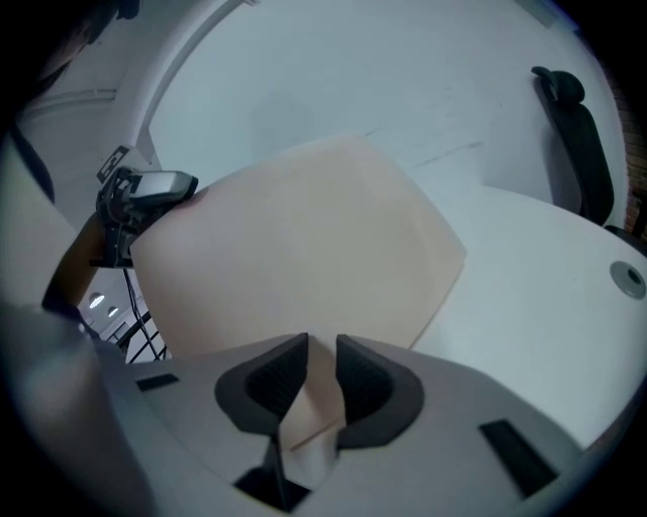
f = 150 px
**how far between point (438, 138) and point (422, 161)
(in cm) Number only.**
10

**How much distance separates the camera from point (402, 154), in cm? Number only.**
40

**depth of point (422, 161)
(in cm) Number only.**
39

**What's the range from the camera to point (228, 150), in cm? Number only.**
50

**I'd like the distance from the camera to point (430, 131). (in cm) Number only.**
34

**distance point (436, 196) and point (328, 117)
(in cm) Number only.**
44

